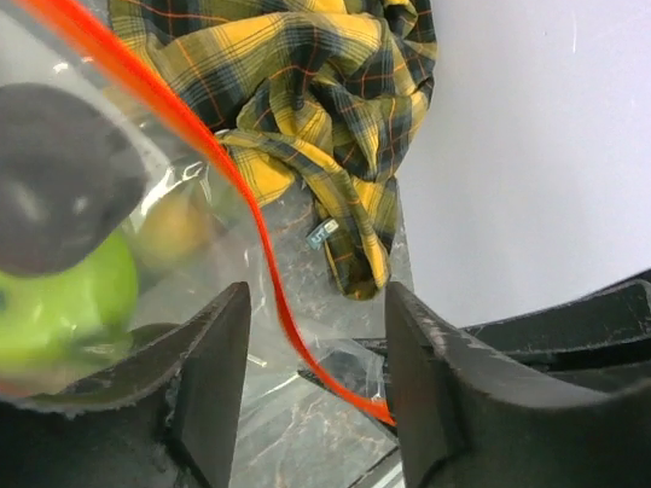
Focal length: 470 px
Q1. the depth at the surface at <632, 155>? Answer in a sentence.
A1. The depth at the surface at <632, 155> is 49.2 cm.

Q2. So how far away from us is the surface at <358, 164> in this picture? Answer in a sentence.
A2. The estimated depth of the surface at <358, 164> from the camera is 46.5 cm.

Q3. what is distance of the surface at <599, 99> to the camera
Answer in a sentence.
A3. The camera's distance to the surface at <599, 99> comes out to 50.3 cm.

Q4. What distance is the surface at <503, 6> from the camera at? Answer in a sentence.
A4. The estimated depth of the surface at <503, 6> from the camera is 55.1 cm.

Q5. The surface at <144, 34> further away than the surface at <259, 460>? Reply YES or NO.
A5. NO

